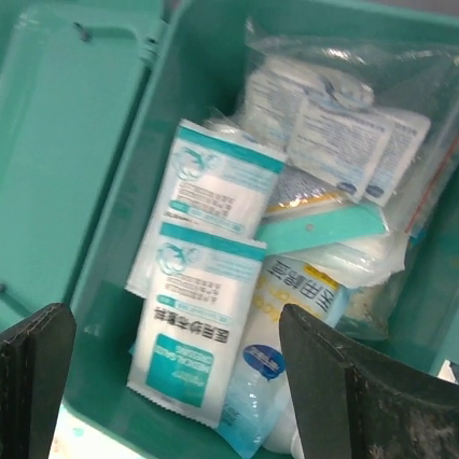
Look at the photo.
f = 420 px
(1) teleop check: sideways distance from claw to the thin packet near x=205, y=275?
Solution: 1.4 cm to the right
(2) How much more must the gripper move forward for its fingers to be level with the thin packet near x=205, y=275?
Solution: roughly 5.9 cm
